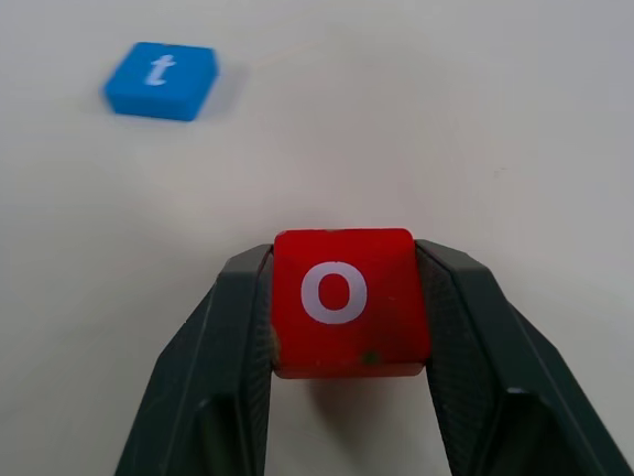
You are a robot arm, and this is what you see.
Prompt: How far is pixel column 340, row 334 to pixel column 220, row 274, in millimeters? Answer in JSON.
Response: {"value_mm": 27}

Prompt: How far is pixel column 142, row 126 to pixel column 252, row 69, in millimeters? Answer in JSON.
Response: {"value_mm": 50}

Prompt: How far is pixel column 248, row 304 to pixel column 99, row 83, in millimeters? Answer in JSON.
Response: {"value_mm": 151}

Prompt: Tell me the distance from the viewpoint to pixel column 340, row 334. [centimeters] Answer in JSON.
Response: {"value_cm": 8.7}

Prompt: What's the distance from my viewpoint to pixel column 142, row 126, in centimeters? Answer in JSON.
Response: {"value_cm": 16.2}

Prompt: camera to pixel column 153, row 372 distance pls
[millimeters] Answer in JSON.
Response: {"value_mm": 63}

